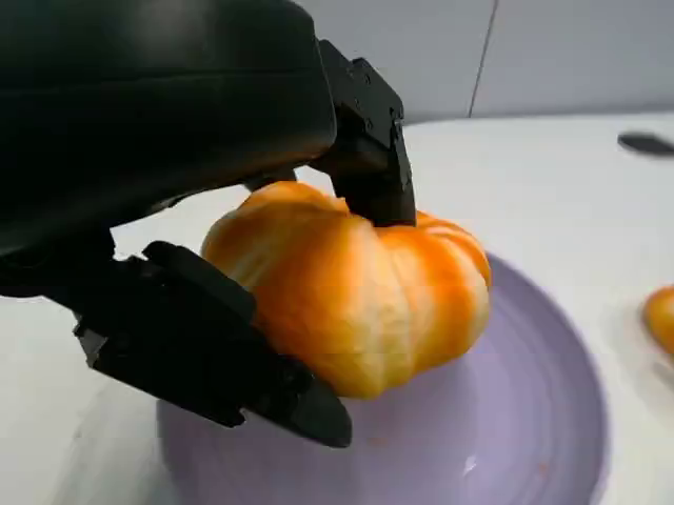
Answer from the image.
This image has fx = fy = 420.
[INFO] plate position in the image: (528, 420)
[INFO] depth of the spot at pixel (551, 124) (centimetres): 40.9
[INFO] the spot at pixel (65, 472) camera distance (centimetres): 17.5
